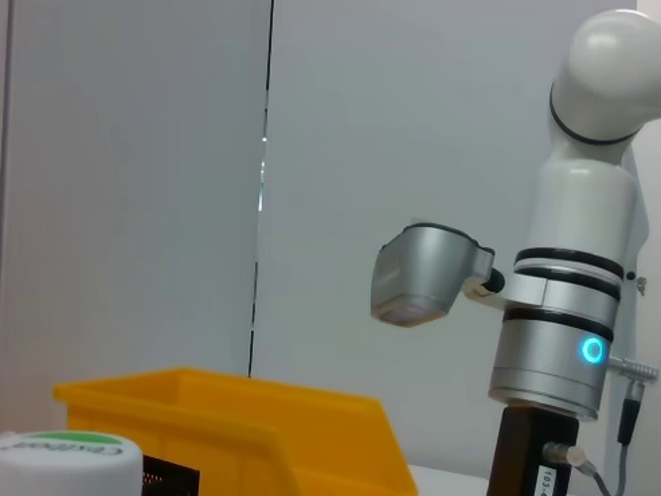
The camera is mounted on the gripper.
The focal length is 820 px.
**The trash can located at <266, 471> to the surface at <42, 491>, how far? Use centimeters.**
About 33.1 centimeters, straight-line.

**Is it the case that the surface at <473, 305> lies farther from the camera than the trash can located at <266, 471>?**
Yes

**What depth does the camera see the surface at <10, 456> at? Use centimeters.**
Roughly 15.5 centimeters.

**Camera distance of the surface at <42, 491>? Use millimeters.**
It's roughly 149 millimeters from the lens.

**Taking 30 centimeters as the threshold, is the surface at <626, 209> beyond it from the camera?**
Yes

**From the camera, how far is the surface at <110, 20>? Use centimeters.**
Close to 73.1 centimeters.

